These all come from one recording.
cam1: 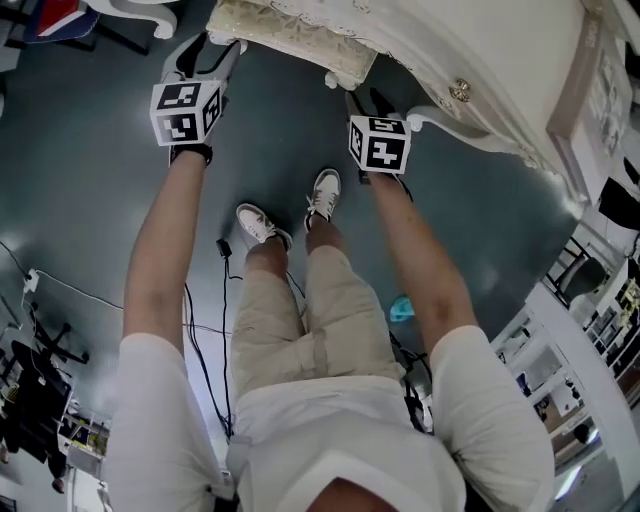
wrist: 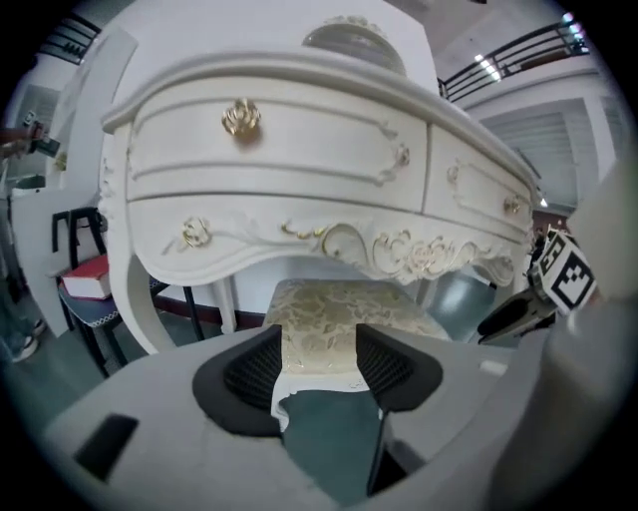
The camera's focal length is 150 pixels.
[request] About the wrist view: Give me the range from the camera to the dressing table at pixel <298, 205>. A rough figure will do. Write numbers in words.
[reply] Fourteen centimetres
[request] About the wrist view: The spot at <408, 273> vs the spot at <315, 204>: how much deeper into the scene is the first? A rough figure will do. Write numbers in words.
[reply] Four centimetres
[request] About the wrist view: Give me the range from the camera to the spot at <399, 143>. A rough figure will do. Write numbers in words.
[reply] Thirteen centimetres
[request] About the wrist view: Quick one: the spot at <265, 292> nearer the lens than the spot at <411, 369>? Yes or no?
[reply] No
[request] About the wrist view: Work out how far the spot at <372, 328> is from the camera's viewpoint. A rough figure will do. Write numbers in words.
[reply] Nine centimetres
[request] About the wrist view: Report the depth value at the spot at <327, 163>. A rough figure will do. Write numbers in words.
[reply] Thirteen centimetres
